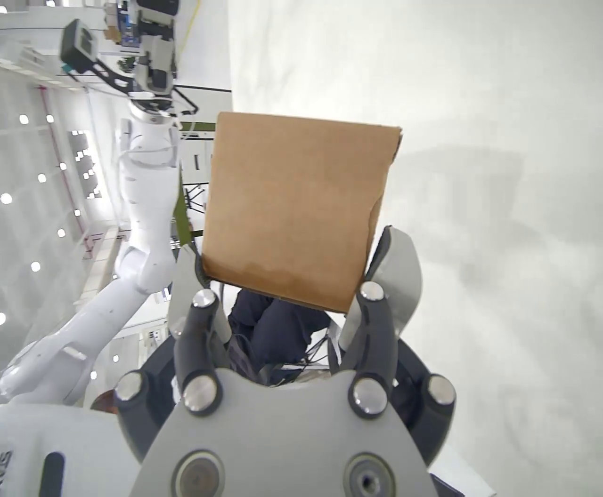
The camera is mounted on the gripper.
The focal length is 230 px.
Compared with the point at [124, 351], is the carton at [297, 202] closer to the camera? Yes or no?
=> Yes.
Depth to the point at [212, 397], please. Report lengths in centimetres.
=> 5.2 centimetres.
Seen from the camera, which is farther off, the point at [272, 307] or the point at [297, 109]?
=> The point at [272, 307].
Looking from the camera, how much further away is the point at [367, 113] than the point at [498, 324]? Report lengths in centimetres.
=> 7.1 centimetres.
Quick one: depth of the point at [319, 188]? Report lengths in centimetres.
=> 10.0 centimetres.
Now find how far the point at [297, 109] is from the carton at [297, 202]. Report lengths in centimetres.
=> 28.7 centimetres.
